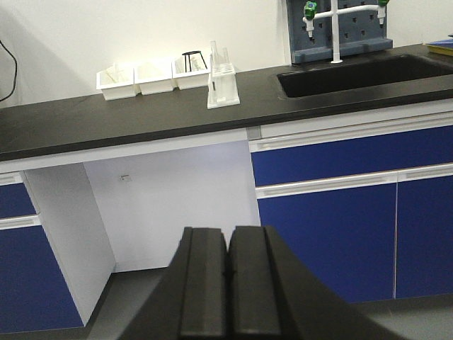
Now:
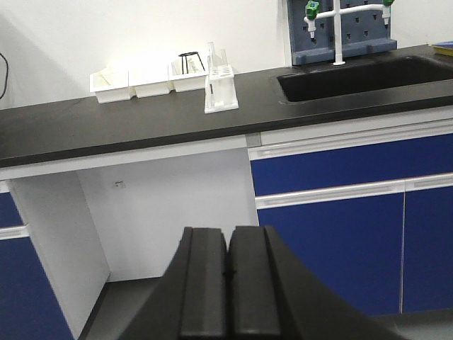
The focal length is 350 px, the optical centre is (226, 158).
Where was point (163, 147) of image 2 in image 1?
[169, 140]
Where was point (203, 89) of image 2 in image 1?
[206, 86]
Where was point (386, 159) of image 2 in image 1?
[379, 151]
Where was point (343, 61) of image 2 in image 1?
[341, 60]
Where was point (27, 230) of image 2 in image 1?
[39, 219]
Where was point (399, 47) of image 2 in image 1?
[395, 46]
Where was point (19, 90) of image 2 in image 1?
[27, 88]
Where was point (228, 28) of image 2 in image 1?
[230, 28]
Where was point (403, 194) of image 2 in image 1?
[396, 184]
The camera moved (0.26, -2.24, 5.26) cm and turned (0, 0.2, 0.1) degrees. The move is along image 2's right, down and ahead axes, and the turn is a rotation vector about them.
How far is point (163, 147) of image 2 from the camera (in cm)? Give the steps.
Match in image 1: (169, 140)
Lens distortion: small
Without the rotation = (169, 140) rotated by (0, -0.2, -0.1) degrees = (168, 140)
Shift in y = 140 − 147 = -7 px, too small to triangulate
Depth ≈ 89.2 cm
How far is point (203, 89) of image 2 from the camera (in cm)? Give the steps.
Match in image 1: (206, 86)
Lens distortion: small
Without the rotation = (206, 86) rotated by (0, -0.2, -0.1) degrees = (205, 86)
Shift in y = 86 − 89 = -3 px, too small to triangulate
Depth ≈ 134.4 cm
